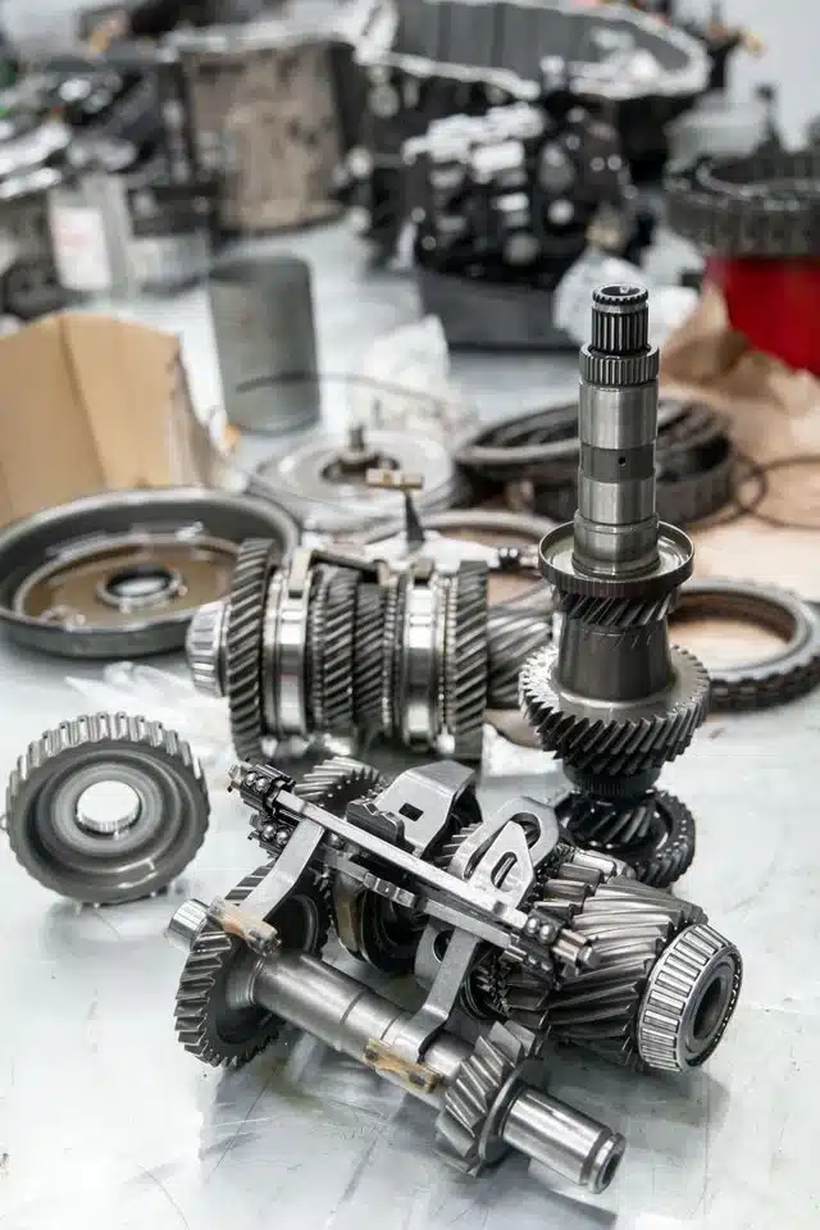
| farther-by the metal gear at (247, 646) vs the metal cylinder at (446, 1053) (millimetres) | 264 |
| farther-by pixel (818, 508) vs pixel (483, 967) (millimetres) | 673 |
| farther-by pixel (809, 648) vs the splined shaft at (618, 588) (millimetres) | 362 |
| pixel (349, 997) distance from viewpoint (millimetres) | 1087 |
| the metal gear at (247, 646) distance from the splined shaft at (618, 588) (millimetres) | 317 |
